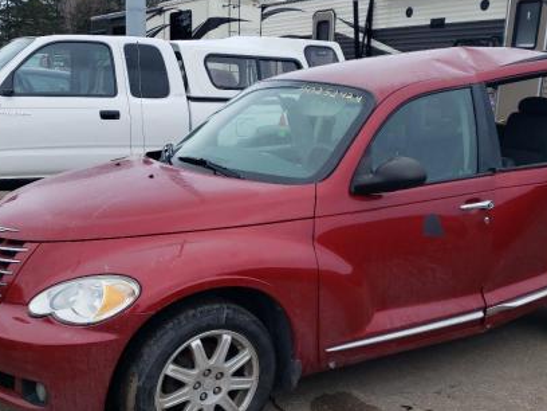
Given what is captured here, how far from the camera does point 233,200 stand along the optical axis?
3.17 meters

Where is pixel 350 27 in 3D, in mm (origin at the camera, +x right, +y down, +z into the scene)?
(1408, -3223, 12749)

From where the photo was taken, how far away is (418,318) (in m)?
3.58

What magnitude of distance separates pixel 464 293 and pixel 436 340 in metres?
0.31

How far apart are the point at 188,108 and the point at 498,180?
156 inches

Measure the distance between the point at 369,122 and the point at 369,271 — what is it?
0.75 meters

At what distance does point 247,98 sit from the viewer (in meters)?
4.31

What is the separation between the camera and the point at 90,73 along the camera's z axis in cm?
674

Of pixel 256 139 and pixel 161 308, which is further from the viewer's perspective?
pixel 256 139

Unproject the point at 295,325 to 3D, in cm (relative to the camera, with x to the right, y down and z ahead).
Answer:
(10, 56, 318)

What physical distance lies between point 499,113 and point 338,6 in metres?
8.72

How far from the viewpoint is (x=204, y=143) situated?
404 centimetres

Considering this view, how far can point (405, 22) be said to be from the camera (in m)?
11.6

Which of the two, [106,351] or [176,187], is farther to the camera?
[176,187]

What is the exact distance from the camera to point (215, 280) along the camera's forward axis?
2.91m

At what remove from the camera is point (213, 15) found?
15.4 meters

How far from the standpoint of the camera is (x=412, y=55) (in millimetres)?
4094

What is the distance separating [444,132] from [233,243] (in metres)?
1.43

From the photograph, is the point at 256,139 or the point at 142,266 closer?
the point at 142,266

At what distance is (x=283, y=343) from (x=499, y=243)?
141 cm

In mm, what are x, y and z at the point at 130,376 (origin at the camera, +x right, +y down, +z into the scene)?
(-589, 706, 2854)
